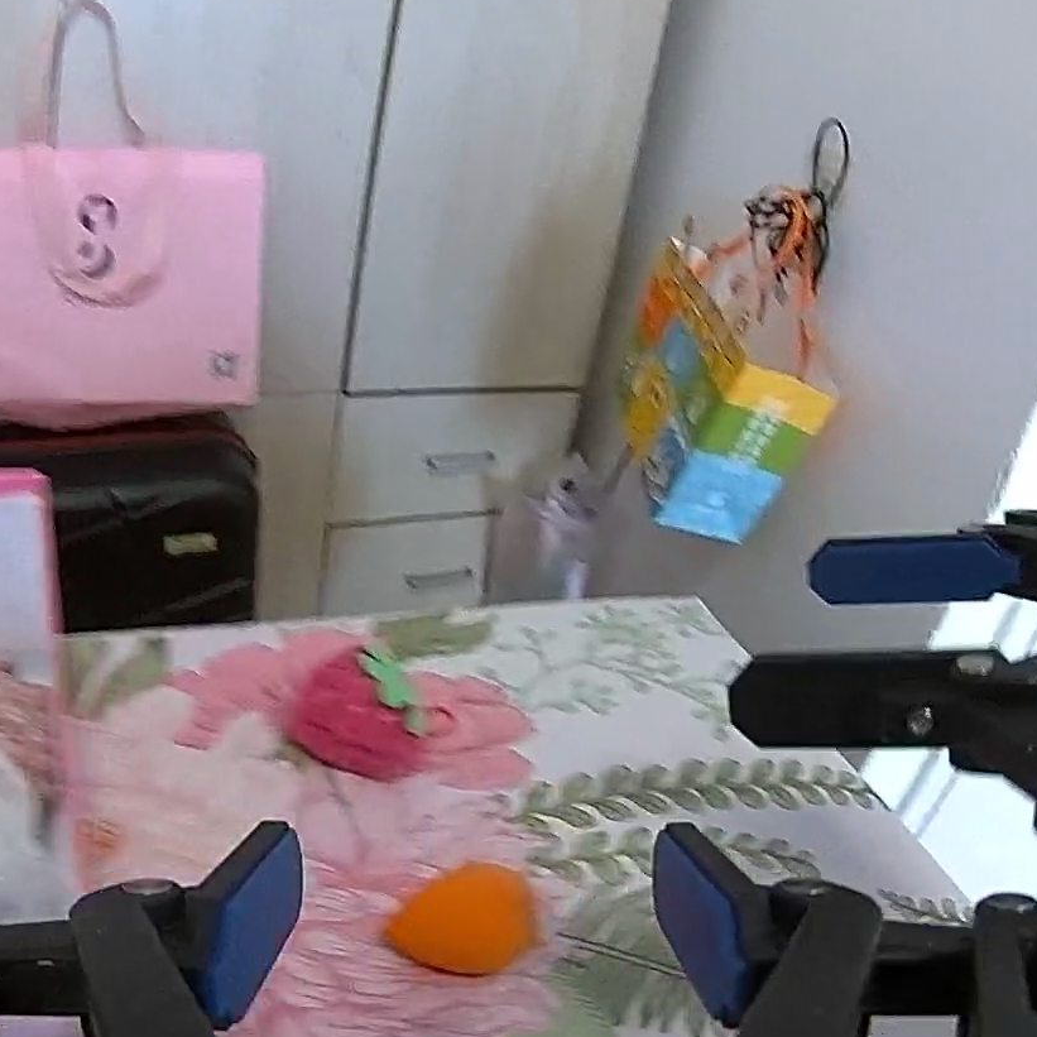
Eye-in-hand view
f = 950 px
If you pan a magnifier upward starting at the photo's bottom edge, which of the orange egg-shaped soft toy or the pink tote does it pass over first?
the orange egg-shaped soft toy
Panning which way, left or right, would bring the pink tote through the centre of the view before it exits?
left
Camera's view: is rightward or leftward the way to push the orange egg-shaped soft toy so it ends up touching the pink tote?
leftward
